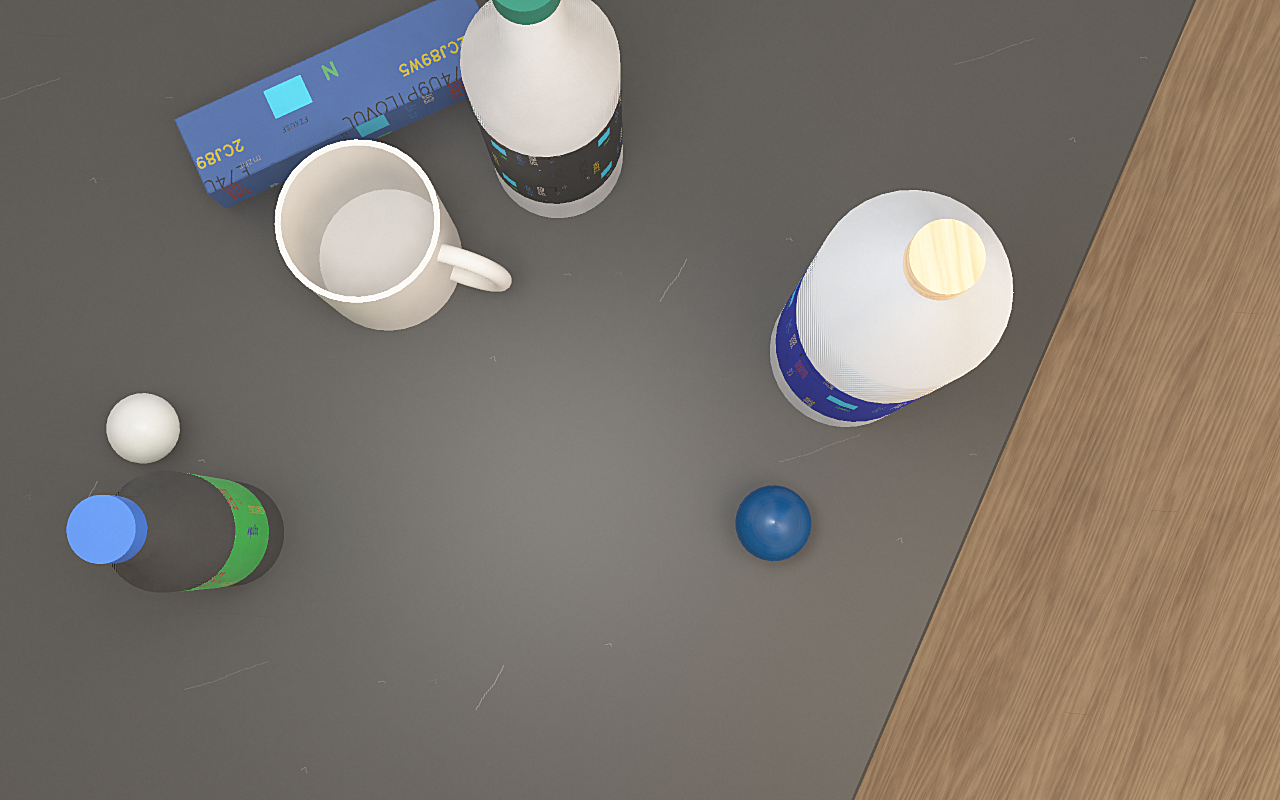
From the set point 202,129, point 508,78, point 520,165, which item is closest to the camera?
point 508,78

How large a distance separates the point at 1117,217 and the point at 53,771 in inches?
53.69

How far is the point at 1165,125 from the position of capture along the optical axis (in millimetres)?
1885

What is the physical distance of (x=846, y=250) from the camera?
69.9cm

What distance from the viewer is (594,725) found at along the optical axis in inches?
36.54

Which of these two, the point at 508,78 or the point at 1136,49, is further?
the point at 1136,49

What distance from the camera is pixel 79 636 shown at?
93.2 centimetres

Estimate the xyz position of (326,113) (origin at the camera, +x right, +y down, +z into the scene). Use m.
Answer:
(-0.177, -0.162, 0.918)

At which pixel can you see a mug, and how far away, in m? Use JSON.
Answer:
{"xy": [375, 236], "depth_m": 0.949}

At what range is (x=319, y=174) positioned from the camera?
34.39 inches

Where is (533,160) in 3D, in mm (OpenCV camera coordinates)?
(-53, -120, 814)

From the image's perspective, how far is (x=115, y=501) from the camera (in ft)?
2.324

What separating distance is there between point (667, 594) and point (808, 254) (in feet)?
0.703

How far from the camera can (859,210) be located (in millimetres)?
714

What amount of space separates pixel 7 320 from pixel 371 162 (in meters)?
0.245

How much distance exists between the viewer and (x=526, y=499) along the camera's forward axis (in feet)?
3.083

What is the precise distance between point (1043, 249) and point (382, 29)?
40.2cm

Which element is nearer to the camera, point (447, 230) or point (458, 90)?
point (447, 230)
